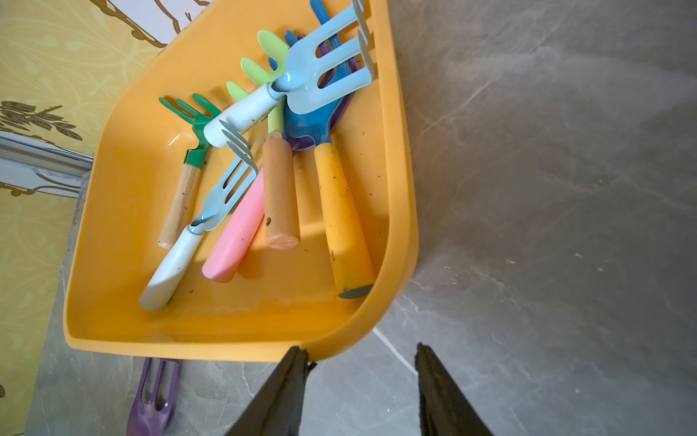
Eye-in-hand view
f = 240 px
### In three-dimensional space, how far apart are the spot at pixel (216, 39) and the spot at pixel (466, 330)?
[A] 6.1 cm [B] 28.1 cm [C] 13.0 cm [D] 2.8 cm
B

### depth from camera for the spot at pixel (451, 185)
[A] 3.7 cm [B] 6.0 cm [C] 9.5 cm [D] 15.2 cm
D

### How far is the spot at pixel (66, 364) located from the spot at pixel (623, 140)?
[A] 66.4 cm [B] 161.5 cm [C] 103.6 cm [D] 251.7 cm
A

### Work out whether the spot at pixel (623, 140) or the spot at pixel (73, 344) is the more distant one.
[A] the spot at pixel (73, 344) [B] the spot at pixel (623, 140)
A

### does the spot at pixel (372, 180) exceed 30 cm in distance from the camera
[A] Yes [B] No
B

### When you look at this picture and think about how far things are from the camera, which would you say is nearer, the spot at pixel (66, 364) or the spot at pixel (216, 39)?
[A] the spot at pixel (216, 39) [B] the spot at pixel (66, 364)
A

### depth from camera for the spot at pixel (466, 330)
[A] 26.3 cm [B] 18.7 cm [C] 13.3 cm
C

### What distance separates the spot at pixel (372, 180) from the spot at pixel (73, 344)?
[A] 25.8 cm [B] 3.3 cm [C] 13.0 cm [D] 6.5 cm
A

